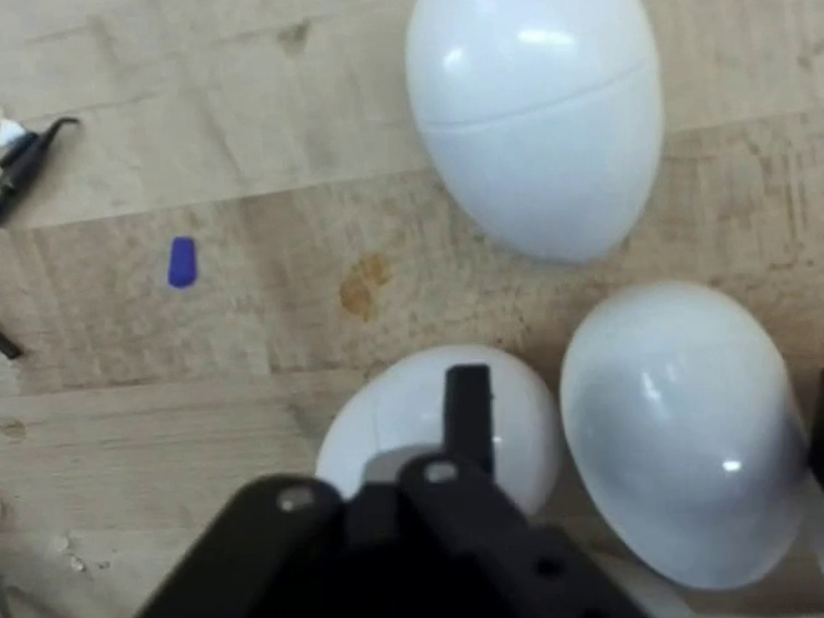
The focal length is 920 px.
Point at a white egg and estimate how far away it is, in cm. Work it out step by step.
Pixel: (532, 49)
Endpoints: (413, 109), (659, 81)
Span in the image = sqrt((659 - 413)^2 + (109 - 81)^2) = 248 px
True span ≈ 4.4 cm
Depth = focal length * true span / span in the image = 920 * 4.4 / 248 = 16.3 cm
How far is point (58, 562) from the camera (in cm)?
28.4
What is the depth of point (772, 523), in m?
0.172
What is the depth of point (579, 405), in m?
0.180
